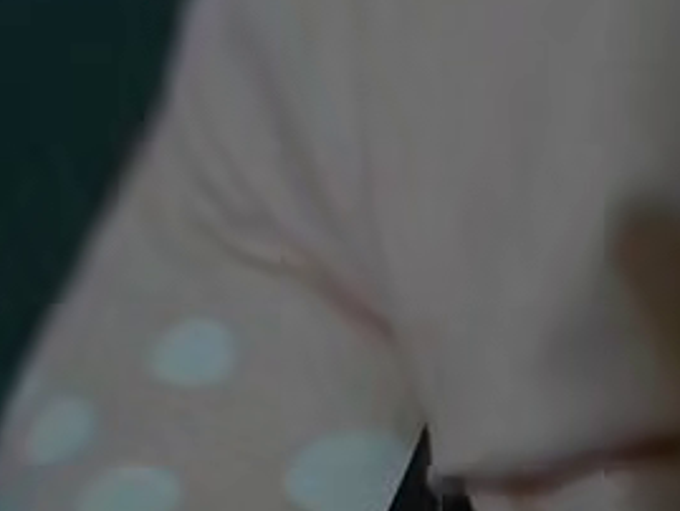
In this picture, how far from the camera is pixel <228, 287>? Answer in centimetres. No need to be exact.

14 cm

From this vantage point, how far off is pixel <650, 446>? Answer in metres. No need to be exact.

0.07 m

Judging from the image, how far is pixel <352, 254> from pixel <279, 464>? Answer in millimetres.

25 mm

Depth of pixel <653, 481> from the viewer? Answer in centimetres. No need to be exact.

7 cm

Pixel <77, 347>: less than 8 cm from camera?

no

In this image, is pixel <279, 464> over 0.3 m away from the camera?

no

